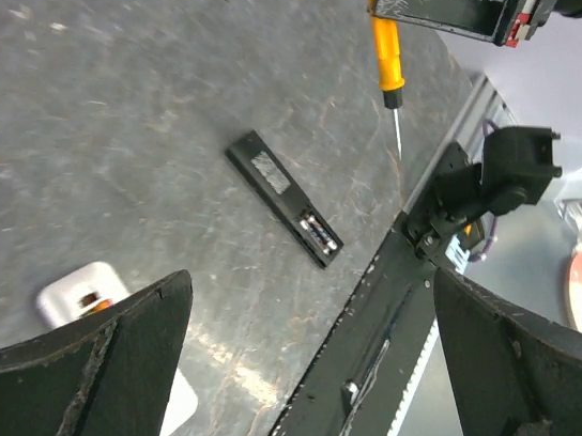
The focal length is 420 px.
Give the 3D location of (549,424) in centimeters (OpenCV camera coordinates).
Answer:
(4.7, 3.8, 7.2)

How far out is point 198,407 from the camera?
326 millimetres

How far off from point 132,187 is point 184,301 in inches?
8.78

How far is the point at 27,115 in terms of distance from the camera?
0.314 m

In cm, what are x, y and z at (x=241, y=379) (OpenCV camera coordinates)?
(-4.1, 13.5, 35.0)

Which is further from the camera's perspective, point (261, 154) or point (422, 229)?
point (422, 229)

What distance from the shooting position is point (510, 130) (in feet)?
1.497

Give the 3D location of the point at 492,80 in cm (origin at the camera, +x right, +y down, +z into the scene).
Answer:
(35.8, -24.5, 72.4)

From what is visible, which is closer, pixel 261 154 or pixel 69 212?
pixel 69 212

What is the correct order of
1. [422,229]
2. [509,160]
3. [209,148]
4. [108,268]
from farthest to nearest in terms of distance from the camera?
[422,229] → [509,160] → [209,148] → [108,268]

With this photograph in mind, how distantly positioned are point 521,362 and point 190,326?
0.292 meters

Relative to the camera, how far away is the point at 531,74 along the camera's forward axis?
0.684 meters

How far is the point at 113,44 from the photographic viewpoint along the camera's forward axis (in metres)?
0.363

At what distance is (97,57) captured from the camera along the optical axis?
1.158 feet

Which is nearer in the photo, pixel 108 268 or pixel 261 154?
pixel 108 268

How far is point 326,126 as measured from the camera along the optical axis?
47.7cm

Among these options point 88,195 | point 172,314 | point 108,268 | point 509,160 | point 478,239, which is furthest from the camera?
point 478,239

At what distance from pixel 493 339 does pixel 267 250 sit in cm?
30.9

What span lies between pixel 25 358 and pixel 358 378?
380 millimetres

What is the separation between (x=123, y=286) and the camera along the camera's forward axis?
30.6cm

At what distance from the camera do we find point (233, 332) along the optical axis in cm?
35.7

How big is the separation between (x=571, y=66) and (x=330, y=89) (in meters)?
0.442

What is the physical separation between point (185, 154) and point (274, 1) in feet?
0.756
